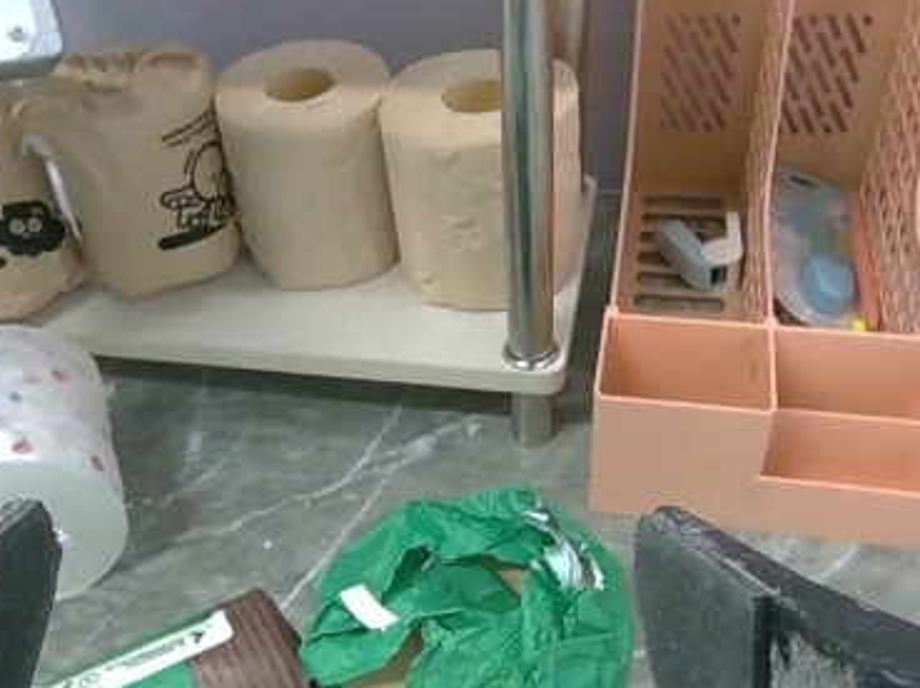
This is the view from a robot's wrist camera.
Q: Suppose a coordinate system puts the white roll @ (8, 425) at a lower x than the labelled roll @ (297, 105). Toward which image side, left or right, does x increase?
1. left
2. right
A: 2
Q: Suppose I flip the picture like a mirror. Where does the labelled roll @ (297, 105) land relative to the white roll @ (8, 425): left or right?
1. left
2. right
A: 1
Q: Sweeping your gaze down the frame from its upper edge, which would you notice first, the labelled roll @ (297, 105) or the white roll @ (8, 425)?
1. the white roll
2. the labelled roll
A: 2
